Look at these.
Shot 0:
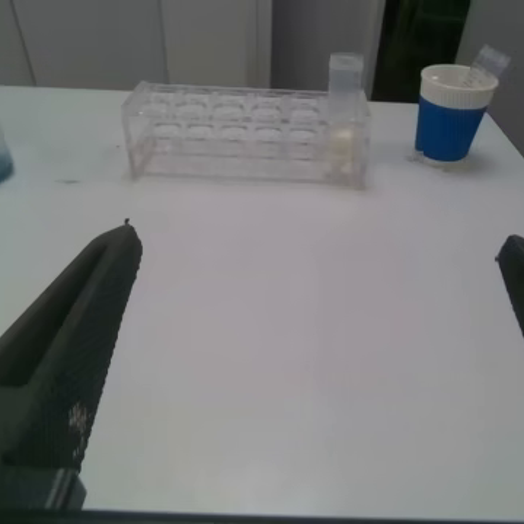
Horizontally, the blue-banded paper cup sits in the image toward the right.
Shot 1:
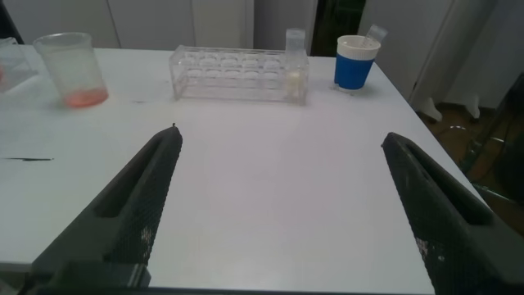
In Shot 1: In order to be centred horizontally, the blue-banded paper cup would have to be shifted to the left.
